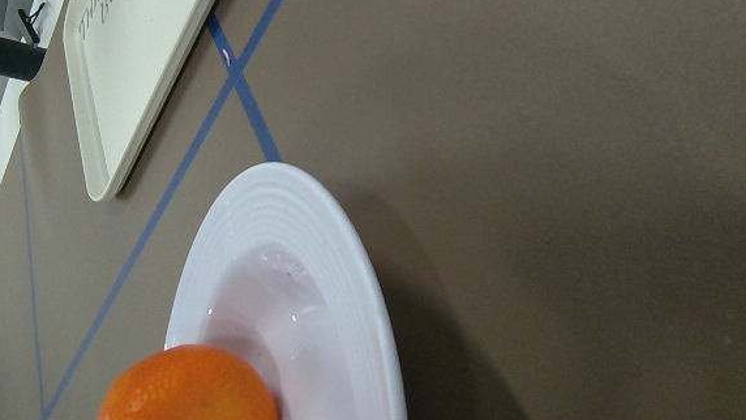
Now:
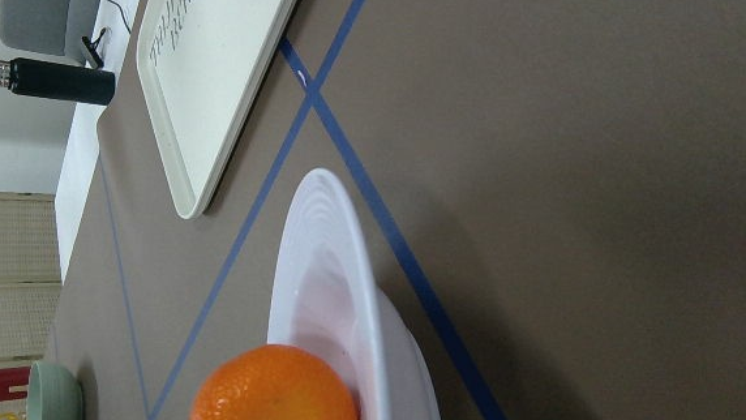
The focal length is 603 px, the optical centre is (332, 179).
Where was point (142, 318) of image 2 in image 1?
[46, 307]
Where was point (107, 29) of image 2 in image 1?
[46, 4]
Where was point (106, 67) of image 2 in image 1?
[41, 43]
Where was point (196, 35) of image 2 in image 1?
[125, 8]
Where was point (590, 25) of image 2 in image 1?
[515, 10]
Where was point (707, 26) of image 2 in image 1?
[632, 15]
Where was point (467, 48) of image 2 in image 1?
[392, 31]
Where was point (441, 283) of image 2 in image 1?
hidden
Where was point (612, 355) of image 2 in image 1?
[511, 362]
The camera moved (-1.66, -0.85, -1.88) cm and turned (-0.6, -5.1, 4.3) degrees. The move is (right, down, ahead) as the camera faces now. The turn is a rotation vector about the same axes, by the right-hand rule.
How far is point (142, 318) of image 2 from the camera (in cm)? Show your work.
Match in image 1: (46, 307)
Lens distortion: small
Corrected for the turn = (46, 307) rotated by (0.6, 5.1, -4.3) degrees = (119, 314)
Shift in x = 119 - 142 = -23 px
Pixels from centre = 119 - 332 = -213 px
Depth = (focal length * move right - pixels from centre * move ahead) / shift = (603 * (-1.66) - (-213) * (-1.88)) / (-23) = (-1000.98 - 400.44) / (-23) = -1401.42 / (-23) = 60.9 cm
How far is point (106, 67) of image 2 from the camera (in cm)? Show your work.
Match in image 1: (41, 43)
Lens distortion: small
Corrected for the turn = (41, 43) rotated by (0.6, 5.1, -4.3) degrees = (95, 61)
Shift in x = 95 - 106 = -11 px
Pixels from centre = 95 - 332 = -237 px
Depth = (focal length * move right - pixels from centre * move ahead) / shift = (603 * (-1.66) - (-237) * (-1.88)) / (-11) = (-1000.98 - 445.56) / (-11) = -1446.54 / (-11) = 131.5 cm
